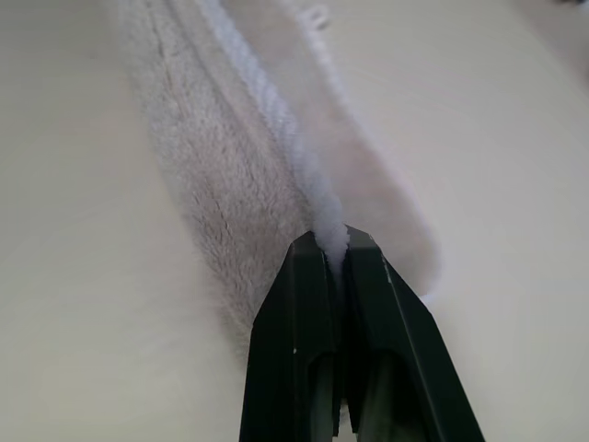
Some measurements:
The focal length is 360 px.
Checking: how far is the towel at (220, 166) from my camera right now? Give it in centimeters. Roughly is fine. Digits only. 11
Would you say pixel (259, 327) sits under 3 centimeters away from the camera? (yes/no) No
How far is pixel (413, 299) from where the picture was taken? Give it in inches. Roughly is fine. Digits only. 3
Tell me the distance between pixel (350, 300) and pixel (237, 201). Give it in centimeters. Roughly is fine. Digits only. 5
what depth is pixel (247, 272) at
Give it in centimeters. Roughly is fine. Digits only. 10
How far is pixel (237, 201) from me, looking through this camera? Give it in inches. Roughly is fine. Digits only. 4
